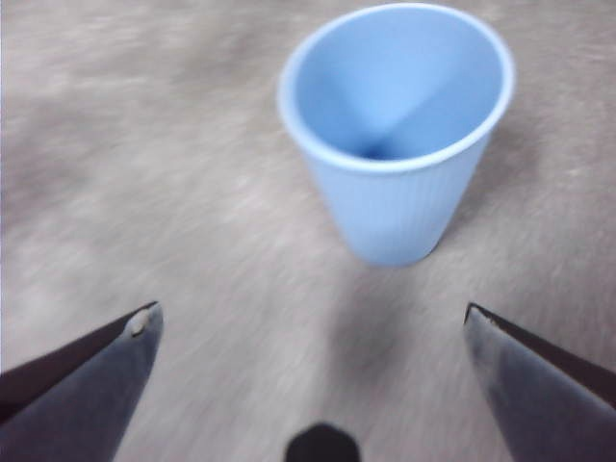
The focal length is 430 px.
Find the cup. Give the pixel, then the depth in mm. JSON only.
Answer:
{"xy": [399, 134], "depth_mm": 219}

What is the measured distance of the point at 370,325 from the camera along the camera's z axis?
22.2 cm

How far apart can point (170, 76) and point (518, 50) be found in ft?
0.832

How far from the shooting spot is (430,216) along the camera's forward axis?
17.1 cm

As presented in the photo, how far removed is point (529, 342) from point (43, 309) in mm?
258

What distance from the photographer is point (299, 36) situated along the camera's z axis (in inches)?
13.32

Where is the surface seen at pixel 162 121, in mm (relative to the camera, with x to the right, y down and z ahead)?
(-111, -78, 315)

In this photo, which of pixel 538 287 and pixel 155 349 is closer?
pixel 155 349

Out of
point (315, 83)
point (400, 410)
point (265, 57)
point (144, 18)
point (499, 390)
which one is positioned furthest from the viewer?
point (144, 18)

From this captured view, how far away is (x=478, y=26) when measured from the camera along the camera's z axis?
0.160 m

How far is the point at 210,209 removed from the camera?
272mm

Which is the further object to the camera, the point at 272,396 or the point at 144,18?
the point at 144,18

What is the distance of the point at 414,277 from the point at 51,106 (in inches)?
12.15

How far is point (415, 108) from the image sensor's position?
20.4 centimetres

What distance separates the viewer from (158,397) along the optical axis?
0.722 feet

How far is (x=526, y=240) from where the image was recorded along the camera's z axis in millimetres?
231

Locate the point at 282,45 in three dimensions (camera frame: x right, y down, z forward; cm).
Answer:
(-2.6, -14.2, 33.6)

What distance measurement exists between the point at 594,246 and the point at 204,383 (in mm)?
211
